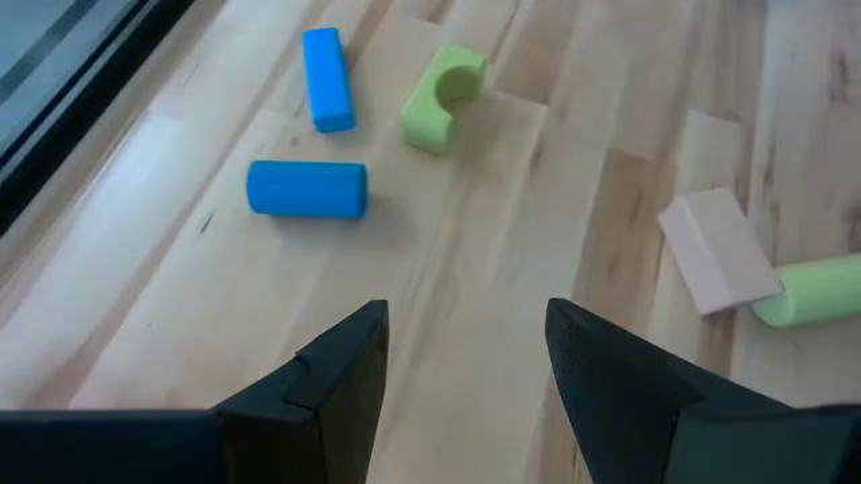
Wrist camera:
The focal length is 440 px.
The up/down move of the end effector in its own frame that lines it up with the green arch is 2.0 inches up.
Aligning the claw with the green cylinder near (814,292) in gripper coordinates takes 7.0 inches right and 1.5 inches down.
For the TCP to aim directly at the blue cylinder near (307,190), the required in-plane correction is 3.1 inches left and 0.1 inches up.
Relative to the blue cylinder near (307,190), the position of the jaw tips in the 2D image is lower.
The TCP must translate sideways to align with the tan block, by 5.3 inches right.
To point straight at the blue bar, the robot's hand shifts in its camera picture up.
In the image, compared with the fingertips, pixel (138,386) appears lower.
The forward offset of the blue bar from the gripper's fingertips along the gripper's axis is 8.0 inches.
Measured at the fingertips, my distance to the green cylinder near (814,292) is 8.1 inches.
